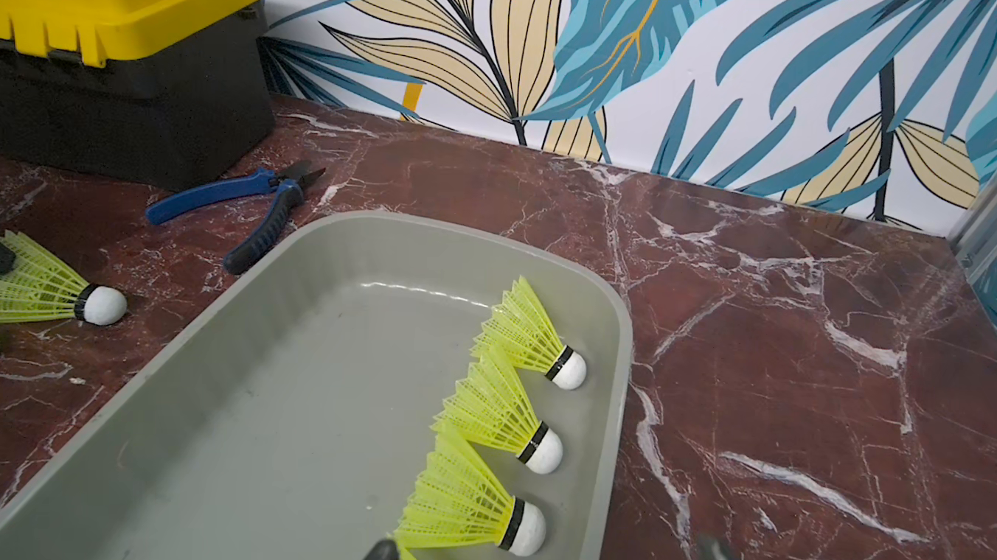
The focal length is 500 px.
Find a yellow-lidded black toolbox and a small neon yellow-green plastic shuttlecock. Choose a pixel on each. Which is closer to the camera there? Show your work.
Yellow-lidded black toolbox: at (97, 21), depth ≈ 36.4 cm
Small neon yellow-green plastic shuttlecock: at (461, 509), depth ≈ 26.2 cm
Compare the depths: 26.2 < 36.4
Closer to the camera: small neon yellow-green plastic shuttlecock
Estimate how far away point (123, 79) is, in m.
0.39
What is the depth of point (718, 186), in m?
0.61
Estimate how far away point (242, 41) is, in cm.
48.4
